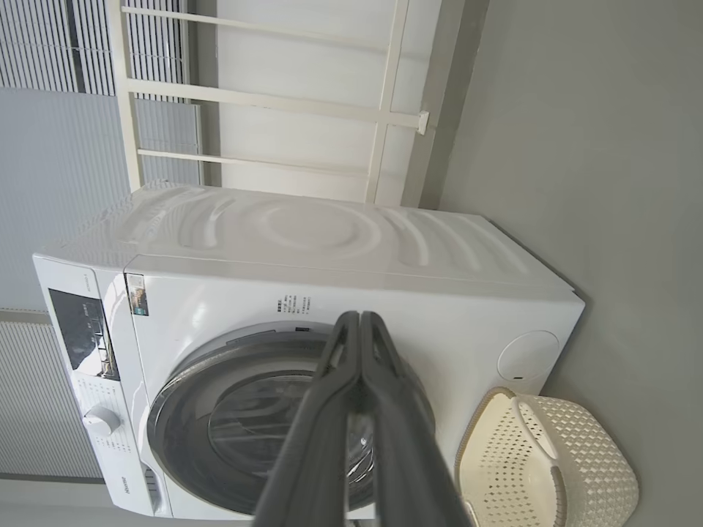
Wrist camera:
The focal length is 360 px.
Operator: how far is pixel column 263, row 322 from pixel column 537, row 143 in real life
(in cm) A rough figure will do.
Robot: 63 cm
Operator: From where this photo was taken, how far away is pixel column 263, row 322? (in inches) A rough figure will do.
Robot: 20 in
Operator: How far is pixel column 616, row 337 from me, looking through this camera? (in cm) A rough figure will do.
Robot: 50 cm
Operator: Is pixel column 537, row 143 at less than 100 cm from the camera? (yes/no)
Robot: yes
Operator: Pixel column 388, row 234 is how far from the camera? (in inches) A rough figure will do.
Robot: 26 in
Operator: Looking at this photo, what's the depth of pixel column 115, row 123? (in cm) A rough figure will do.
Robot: 113 cm
